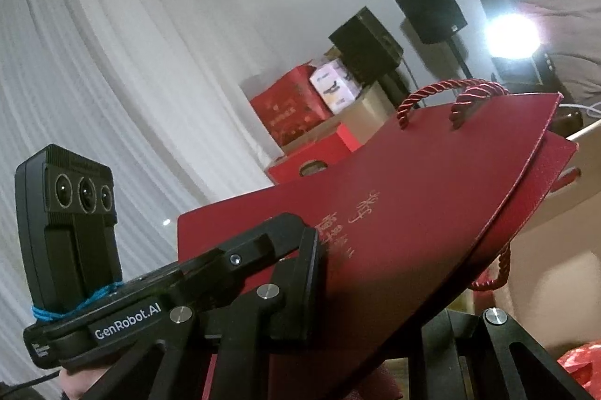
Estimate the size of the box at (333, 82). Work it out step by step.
Actual span ~ 16.9 cm
Edge pixels: (321, 65), (349, 104)
Span in the image = sqrt((349 - 321)**2 + (104 - 65)**2) = 48 px
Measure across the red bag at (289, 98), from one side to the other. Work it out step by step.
Actual span ~ 20.8 cm
Edge pixels: (278, 80), (309, 129)
Span in the image = sqrt((309 - 278)**2 + (129 - 80)**2) = 58 px
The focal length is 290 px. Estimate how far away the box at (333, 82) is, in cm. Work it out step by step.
Depth = focal length * actual span / span in the image = 290 * 16.9 / 48 = 102.1 cm
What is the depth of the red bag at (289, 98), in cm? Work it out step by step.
Depth = focal length * actual span / span in the image = 290 * 20.8 / 58 = 104.0 cm
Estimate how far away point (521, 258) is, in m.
0.30
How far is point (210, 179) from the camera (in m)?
0.78
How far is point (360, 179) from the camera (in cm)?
14.5
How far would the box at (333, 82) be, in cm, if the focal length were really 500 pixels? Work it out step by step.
Depth = focal length * actual span / span in the image = 500 * 16.9 / 48 = 176.0 cm
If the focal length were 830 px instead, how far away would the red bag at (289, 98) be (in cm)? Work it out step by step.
Depth = focal length * actual span / span in the image = 830 * 20.8 / 58 = 297.7 cm
